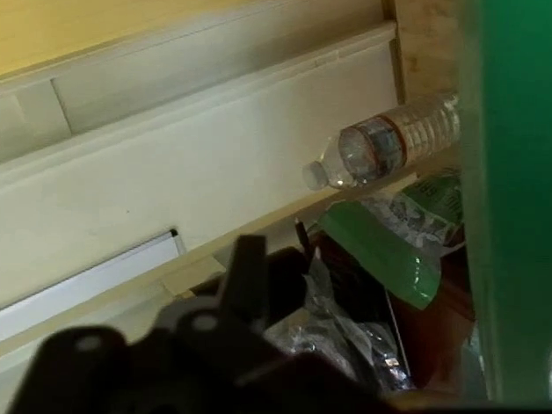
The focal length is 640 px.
Prompt: The point at <365, 127> is how far from the camera? Answer in centimeters.
Response: 65

Prompt: Estimate the distance from the camera to the point at <240, 45>. Answer in centimeters.
Response: 202

Prompt: Is the separation between the point at <451, 257> and the camera under 30 centimetres?
Response: No.

